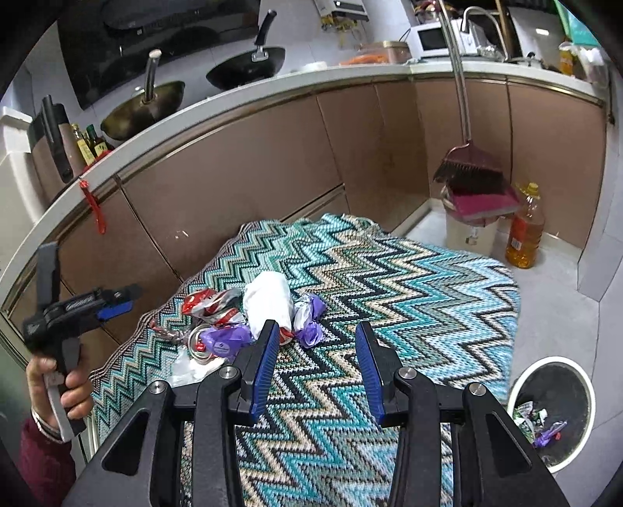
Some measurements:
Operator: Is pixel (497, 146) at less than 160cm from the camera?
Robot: yes
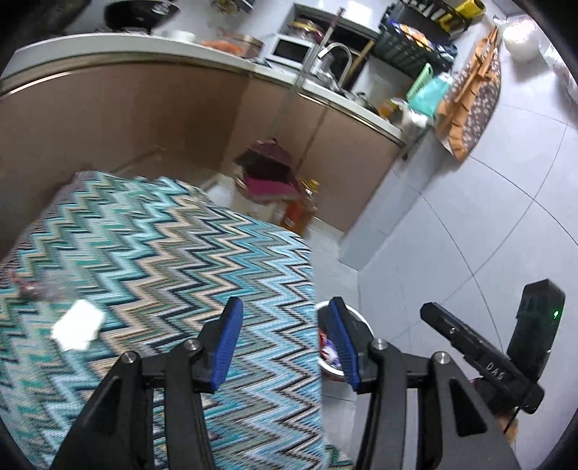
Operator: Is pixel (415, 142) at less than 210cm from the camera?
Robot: yes
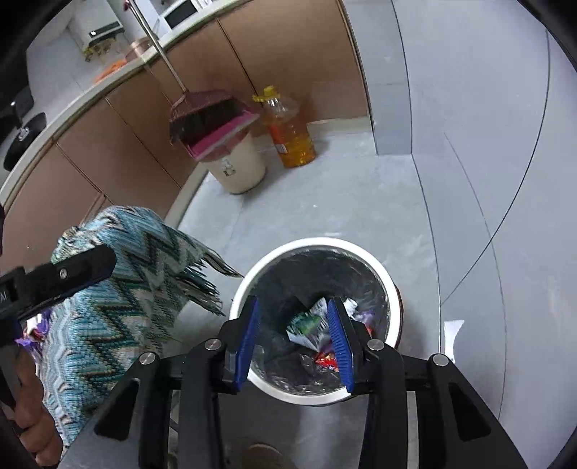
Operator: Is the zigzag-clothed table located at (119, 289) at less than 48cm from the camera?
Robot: yes
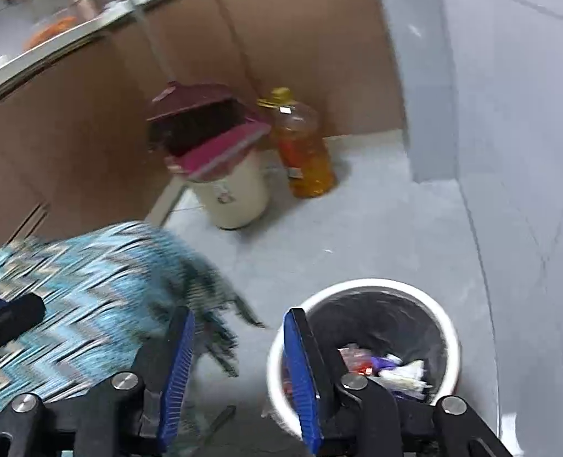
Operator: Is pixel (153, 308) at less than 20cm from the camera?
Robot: no
